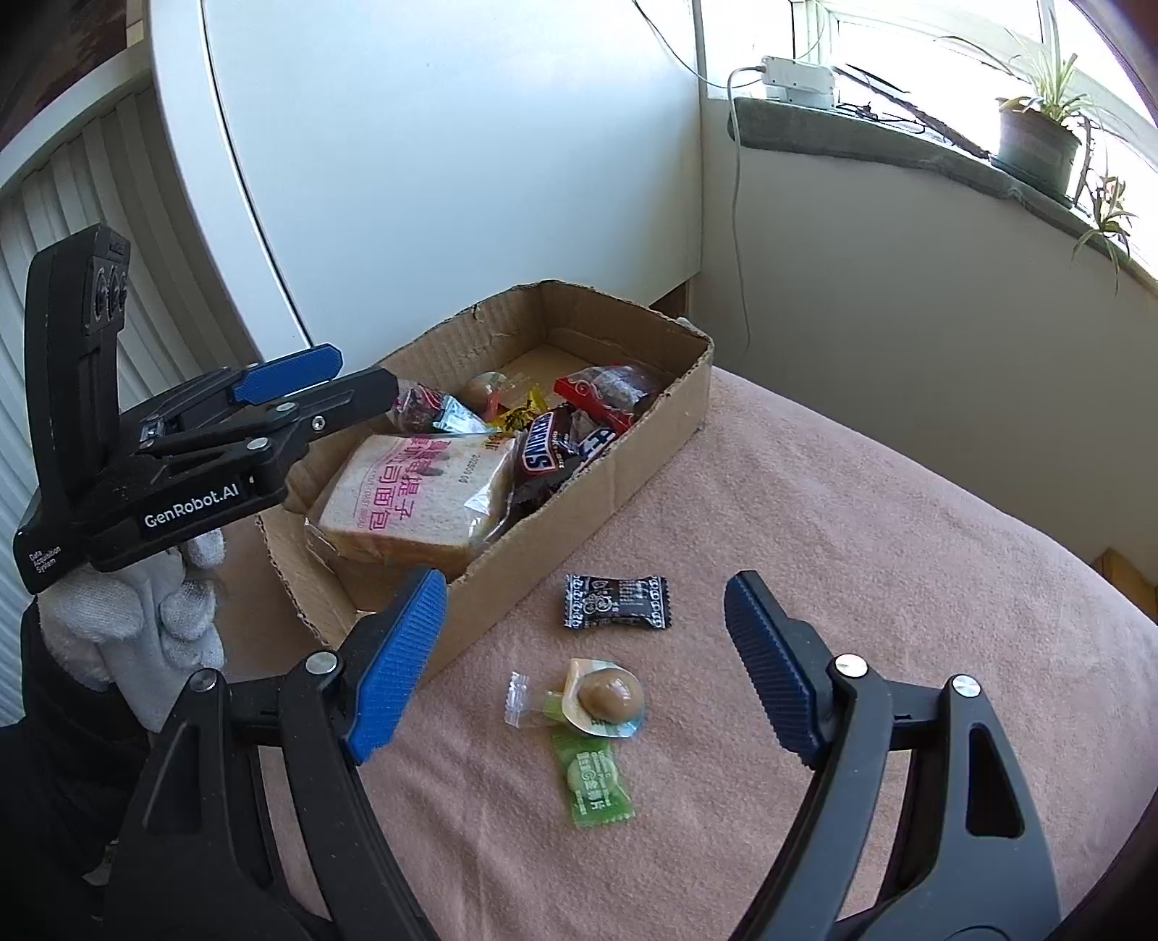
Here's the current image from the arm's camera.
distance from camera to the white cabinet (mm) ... 292
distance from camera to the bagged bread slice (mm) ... 206
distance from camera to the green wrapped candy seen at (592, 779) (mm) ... 150
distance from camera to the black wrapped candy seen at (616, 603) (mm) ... 203
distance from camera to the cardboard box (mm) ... 216
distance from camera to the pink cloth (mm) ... 226
